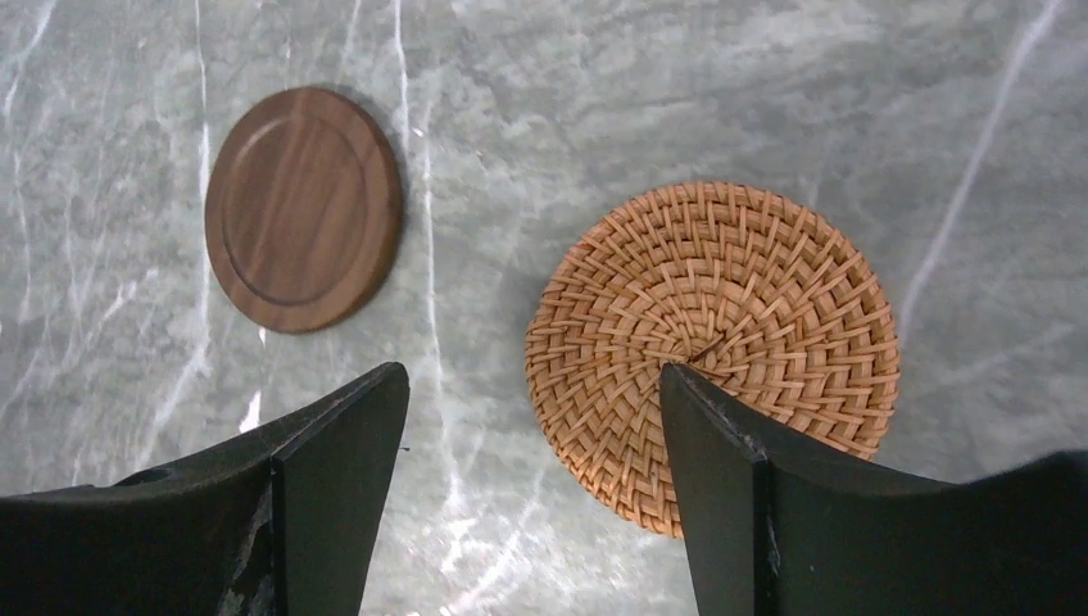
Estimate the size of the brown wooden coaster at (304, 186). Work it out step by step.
Physical size ~ 8.9 cm
Edge pixels: (303, 87), (303, 331)
Apparent size = 331 - 87 = 244 px
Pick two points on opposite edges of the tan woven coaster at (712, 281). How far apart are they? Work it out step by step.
Physical size ~ 9.8 cm
Edge pixels: (538, 416), (876, 276)
Apparent size = sqrt((876 - 538)**2 + (416 - 276)**2) = 366 px
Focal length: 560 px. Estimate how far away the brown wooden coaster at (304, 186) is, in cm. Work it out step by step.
Distance from the camera = focal length * physical size / apparent size = 560 * 8.9 / 244 = 20.4 cm
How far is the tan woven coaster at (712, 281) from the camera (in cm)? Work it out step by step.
Distance from the camera = focal length * physical size / apparent size = 560 * 9.8 / 366 = 15.0 cm
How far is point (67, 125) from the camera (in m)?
0.260
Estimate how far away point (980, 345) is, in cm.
13.4
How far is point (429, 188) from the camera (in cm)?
18.9
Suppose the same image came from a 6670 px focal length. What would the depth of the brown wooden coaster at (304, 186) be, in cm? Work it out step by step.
Distance from the camera = focal length * physical size / apparent size = 6670 * 8.9 / 244 = 243.3 cm
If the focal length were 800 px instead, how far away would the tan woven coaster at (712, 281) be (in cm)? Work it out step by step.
Distance from the camera = focal length * physical size / apparent size = 800 * 9.8 / 366 = 21.4 cm
